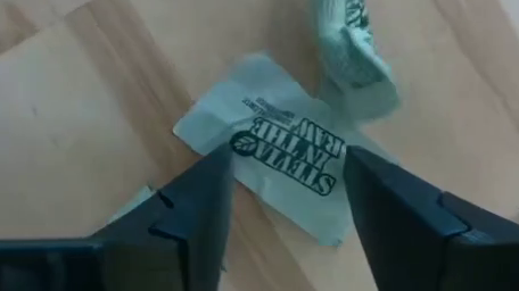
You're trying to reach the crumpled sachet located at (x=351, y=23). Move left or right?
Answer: I'd say right.
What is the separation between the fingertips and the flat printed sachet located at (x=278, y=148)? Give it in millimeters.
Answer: I estimate 9 millimeters.
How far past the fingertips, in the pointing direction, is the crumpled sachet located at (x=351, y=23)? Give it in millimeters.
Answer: 6 millimeters along the approach axis.
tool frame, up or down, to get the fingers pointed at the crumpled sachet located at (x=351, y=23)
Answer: You'd move up.
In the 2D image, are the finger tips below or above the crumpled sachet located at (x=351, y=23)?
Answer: In the 2D image, the finger tips are below the crumpled sachet located at (x=351, y=23).
